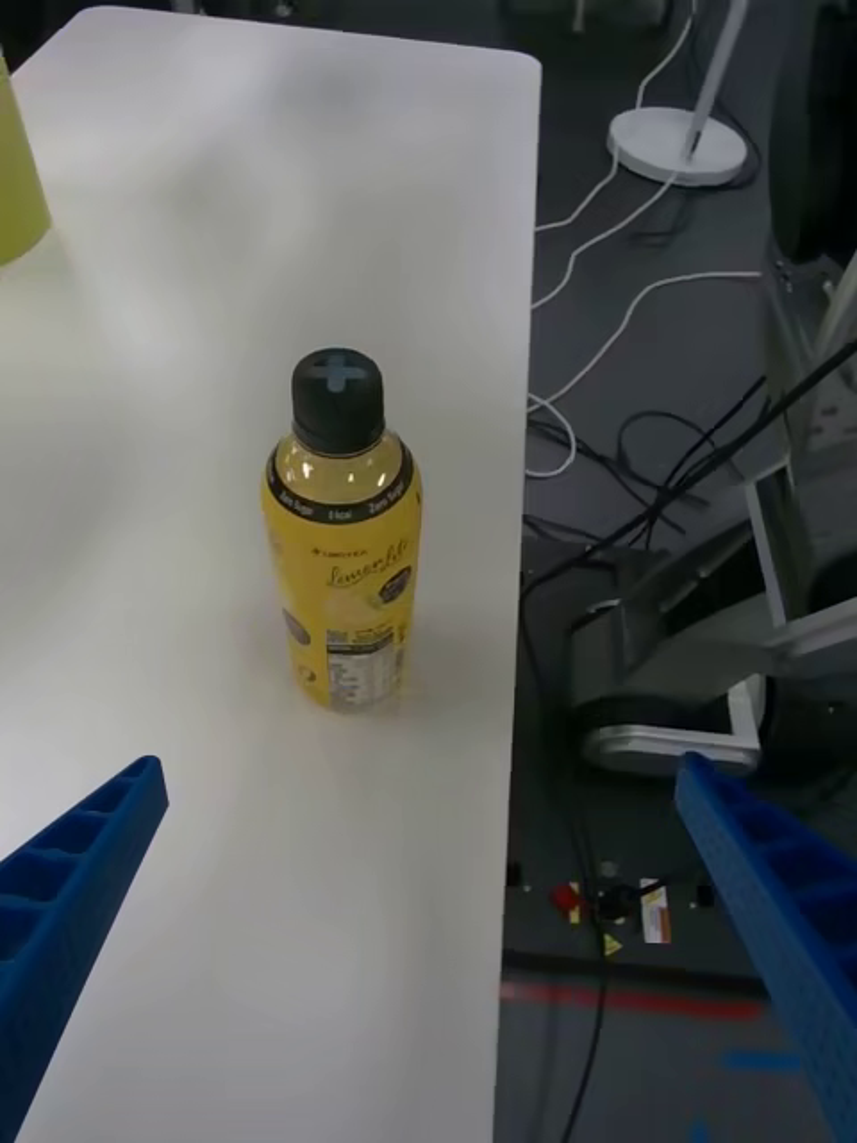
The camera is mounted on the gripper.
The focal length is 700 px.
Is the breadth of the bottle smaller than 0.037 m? no
